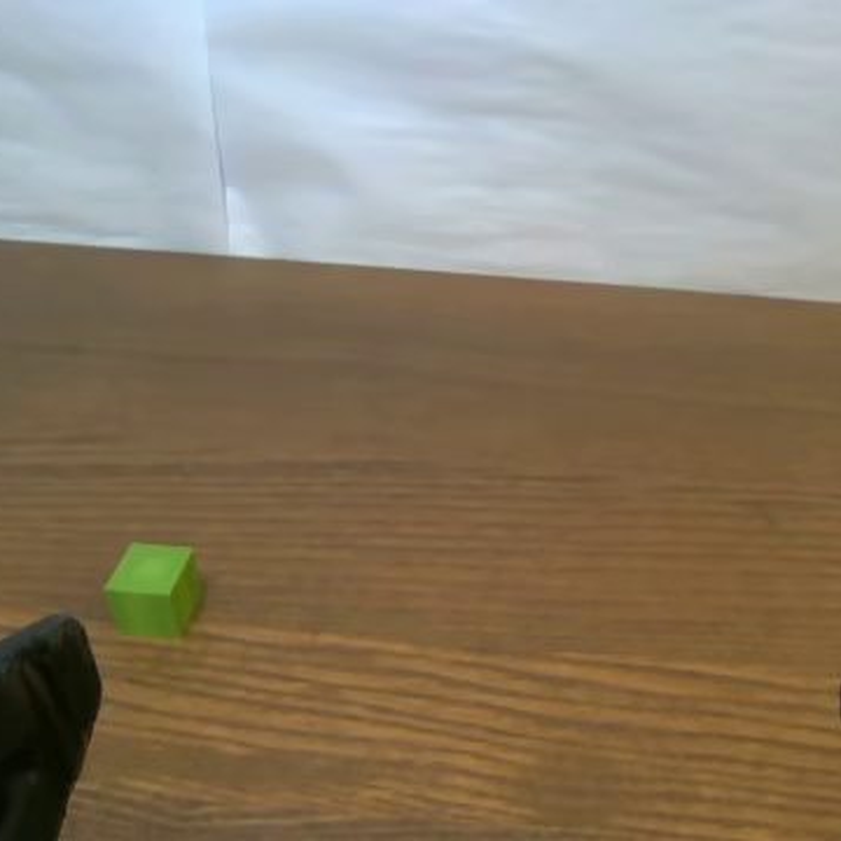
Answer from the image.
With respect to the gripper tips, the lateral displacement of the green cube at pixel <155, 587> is 0.126 m to the left.
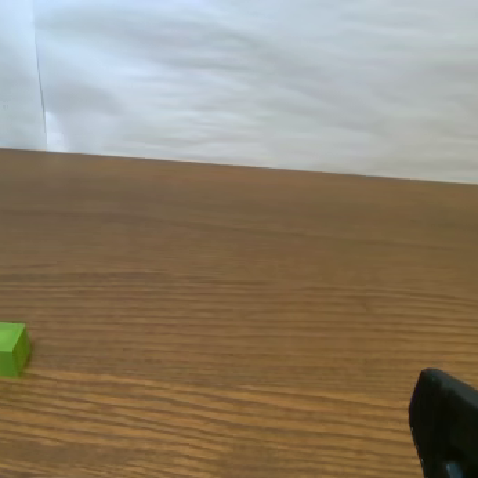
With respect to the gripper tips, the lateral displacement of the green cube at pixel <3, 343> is 0.128 m to the left.
